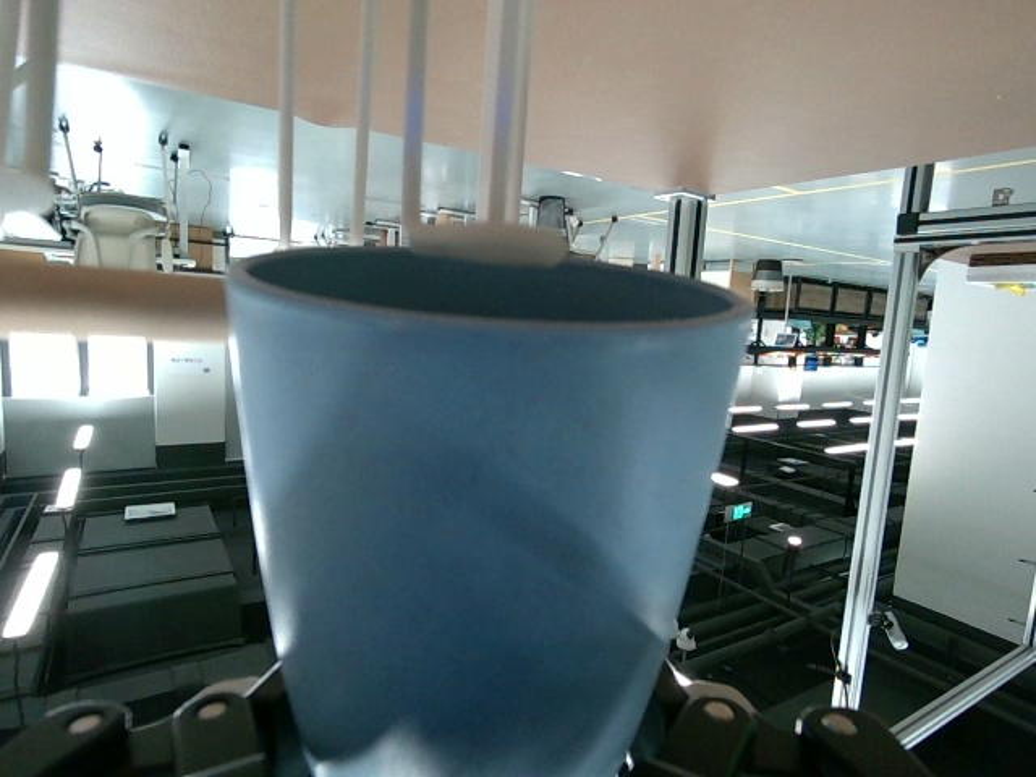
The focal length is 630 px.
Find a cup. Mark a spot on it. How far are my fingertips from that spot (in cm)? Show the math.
Where the fingertips would meet: at (483, 632), depth ≈ 16.4 cm
Cup: at (488, 518), depth ≈ 8.3 cm
Forward = object depth − fingertip depth = 8.3 − 16.4 = -8.1 cm
Right of the fingertips ≈ 0.6 cm
Down from the fingertips ≈ -4.6 cm
Straight-line distance = √(forward² + right² + down²) = √((-8.1)² + 0.6² + (-4.6)²) = 9.3 cm
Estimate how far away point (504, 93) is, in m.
0.103
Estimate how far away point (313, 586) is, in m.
0.094
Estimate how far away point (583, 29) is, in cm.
36.8
